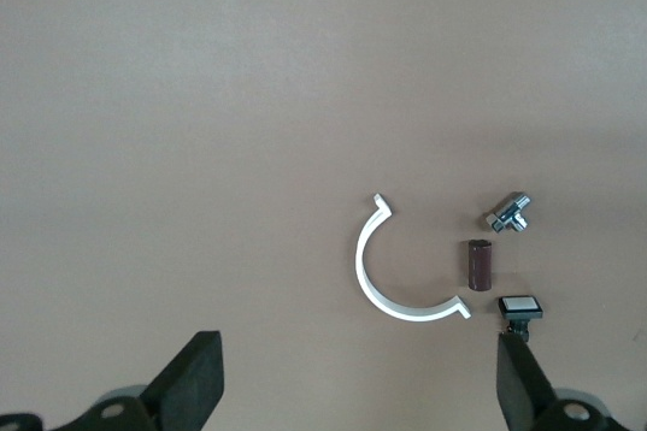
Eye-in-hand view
Camera-to-small brown cylinder range in centimetres? Round it. Spell it out. fifty-eight centimetres
Camera-to-metal fitting @ (507, 217) range in centimetres? Round it. Spell it out. fifty-eight centimetres
Is the small brown cylinder sitting left or right of the fingertips? right
